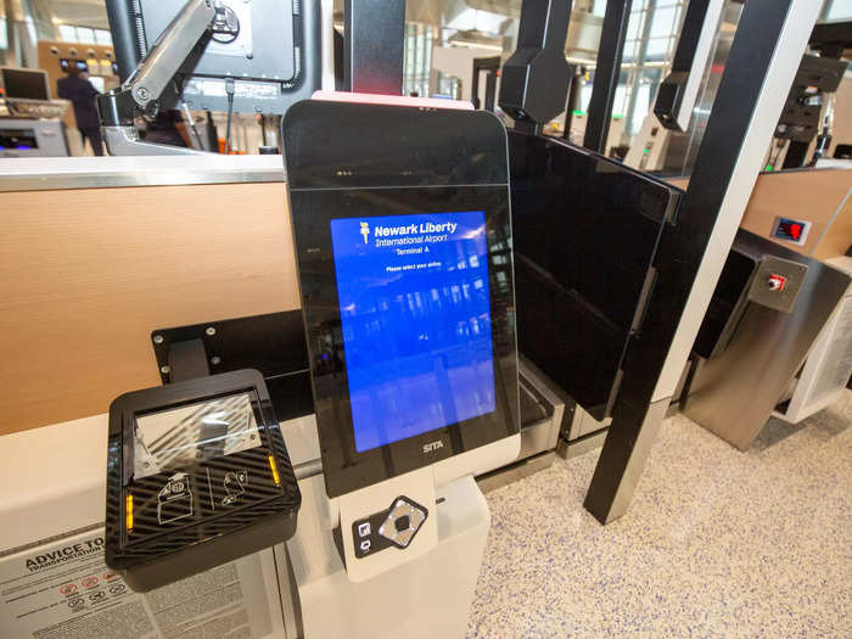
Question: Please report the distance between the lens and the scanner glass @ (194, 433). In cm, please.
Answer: 54.8 centimetres.

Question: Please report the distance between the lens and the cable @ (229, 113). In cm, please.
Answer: 102.5 centimetres.

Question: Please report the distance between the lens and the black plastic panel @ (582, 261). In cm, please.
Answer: 109.4 centimetres.

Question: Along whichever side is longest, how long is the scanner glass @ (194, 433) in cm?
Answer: 13.4 centimetres.

